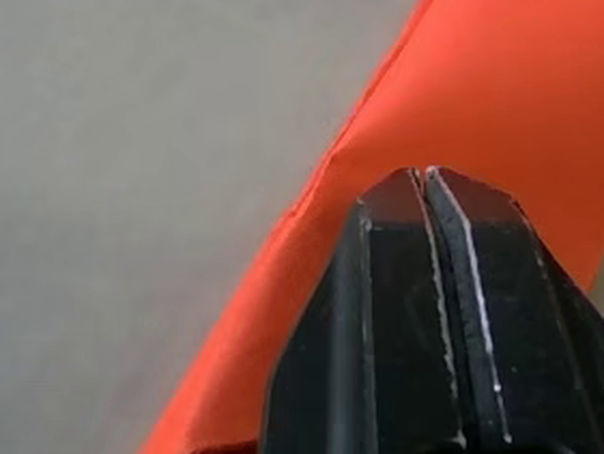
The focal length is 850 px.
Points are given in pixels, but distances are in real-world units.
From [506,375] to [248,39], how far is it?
7.1 cm

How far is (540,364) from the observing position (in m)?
0.063

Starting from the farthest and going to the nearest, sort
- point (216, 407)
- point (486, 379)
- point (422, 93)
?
1. point (422, 93)
2. point (216, 407)
3. point (486, 379)

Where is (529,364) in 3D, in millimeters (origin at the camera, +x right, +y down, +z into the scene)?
(17, 10, 63)

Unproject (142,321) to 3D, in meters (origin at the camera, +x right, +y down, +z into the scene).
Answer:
(-0.018, 0.011, 0.102)

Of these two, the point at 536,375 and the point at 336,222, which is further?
the point at 336,222

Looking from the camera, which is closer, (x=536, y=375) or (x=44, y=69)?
(x=536, y=375)

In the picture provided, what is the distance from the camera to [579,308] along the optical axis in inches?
2.80

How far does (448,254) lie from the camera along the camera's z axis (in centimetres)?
7.4

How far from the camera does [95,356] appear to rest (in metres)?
0.100

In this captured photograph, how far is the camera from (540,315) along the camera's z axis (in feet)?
0.219

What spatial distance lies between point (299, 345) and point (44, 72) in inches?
2.51

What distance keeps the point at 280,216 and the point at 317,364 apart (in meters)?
0.041

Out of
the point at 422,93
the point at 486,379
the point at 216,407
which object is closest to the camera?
the point at 486,379

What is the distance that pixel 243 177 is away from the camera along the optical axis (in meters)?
0.110

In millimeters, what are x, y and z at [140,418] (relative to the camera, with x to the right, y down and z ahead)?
(-18, 21, 97)

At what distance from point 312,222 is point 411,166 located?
0.046 feet

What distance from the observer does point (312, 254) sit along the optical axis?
9.7 centimetres

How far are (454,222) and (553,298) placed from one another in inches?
0.49

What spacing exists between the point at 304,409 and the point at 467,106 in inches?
2.14

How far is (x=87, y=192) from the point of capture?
10.8 cm

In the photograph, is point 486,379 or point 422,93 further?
point 422,93

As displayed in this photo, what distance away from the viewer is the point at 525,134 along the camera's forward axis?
4.09 inches
